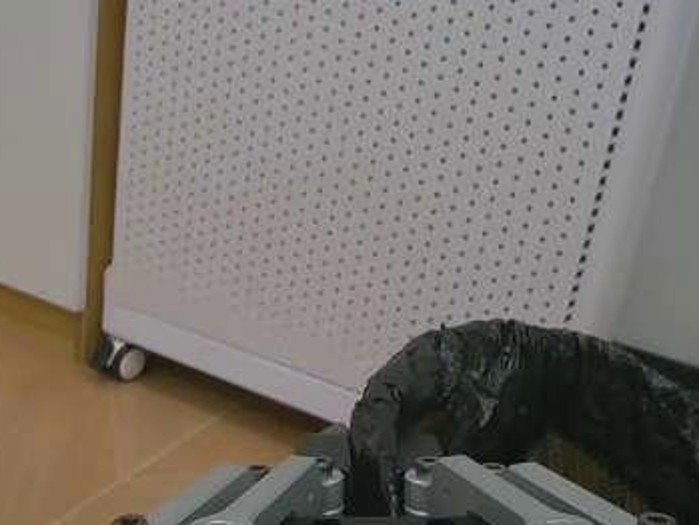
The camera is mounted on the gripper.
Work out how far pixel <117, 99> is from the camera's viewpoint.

88.5 cm

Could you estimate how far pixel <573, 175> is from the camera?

67.8 cm

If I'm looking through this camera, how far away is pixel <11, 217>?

97.4 cm

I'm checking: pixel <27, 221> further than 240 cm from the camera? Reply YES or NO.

NO

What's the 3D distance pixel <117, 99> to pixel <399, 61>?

34.9 cm

